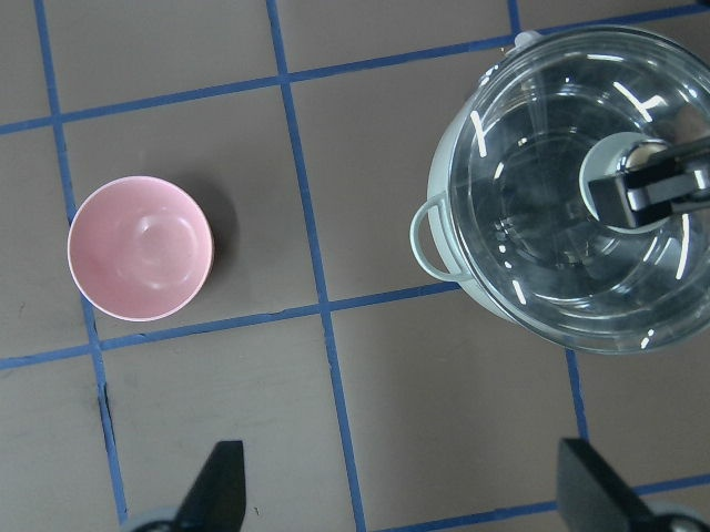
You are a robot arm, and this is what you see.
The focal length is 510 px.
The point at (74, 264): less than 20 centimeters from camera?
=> No.
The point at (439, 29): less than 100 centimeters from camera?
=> Yes.
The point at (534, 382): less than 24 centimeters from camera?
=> No.
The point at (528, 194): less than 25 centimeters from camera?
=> No.
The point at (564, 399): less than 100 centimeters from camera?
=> Yes.
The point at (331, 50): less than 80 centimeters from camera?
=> Yes.
